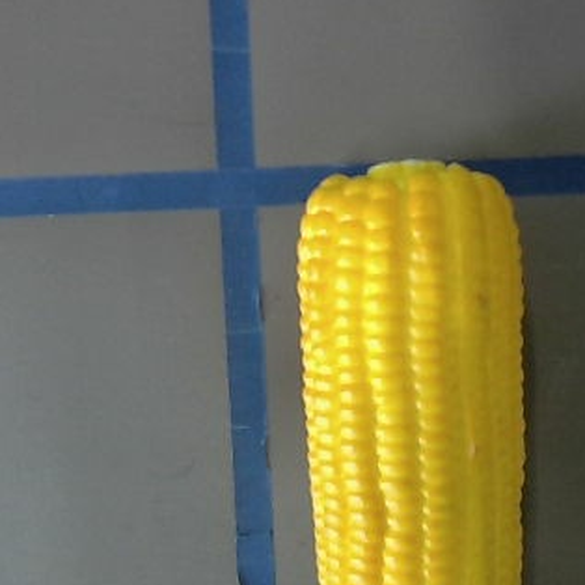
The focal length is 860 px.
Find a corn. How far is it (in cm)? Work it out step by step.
Position in the image: (408, 244)
Endpoints: (311, 480), (521, 477)
Span in pixels = √((521 - 311)² + (480 - 477)²) = 210 px
Real span ≈ 4.9 cm
Depth = focal length × real span / span in pixels = 860 × 4.9 / 210 = 20.1 cm
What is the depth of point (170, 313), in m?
0.227
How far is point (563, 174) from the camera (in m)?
0.221
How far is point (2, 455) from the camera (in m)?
0.231
